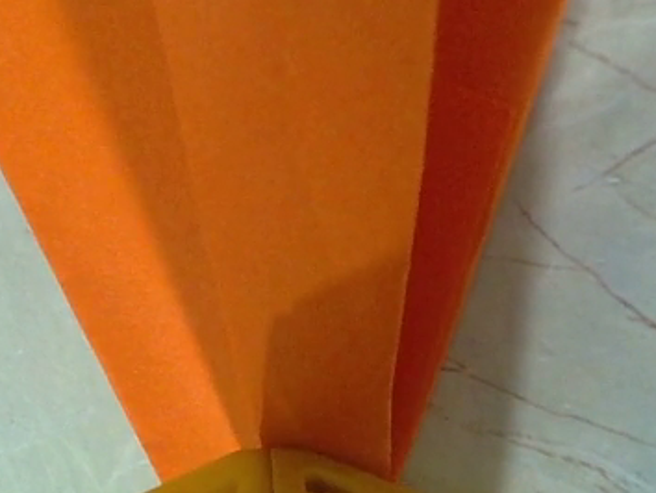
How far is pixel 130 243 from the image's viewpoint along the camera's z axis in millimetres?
90

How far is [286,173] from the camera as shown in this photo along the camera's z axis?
0.07 meters

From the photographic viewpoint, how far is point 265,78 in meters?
0.07

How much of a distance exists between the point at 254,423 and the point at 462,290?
3.2cm

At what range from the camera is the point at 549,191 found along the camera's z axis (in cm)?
6.4

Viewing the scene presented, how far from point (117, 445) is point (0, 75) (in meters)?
0.06

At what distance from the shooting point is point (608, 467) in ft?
0.23

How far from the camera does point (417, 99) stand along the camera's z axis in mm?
63

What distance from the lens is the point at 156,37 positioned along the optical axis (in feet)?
0.24

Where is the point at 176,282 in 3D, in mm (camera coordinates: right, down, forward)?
(-19, 4, 88)

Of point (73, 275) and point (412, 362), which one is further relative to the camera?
point (73, 275)

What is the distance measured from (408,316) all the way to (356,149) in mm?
17

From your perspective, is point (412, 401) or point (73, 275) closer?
point (412, 401)

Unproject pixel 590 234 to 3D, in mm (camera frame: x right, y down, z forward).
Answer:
(22, -1, 64)

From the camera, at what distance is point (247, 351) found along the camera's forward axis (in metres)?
0.08

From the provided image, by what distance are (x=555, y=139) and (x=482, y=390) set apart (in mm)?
27

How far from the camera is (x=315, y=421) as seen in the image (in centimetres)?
8.1

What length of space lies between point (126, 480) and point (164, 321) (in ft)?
0.12

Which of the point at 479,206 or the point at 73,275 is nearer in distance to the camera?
the point at 479,206

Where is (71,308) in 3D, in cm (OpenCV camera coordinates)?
(-3.8, 0.9, 10.5)
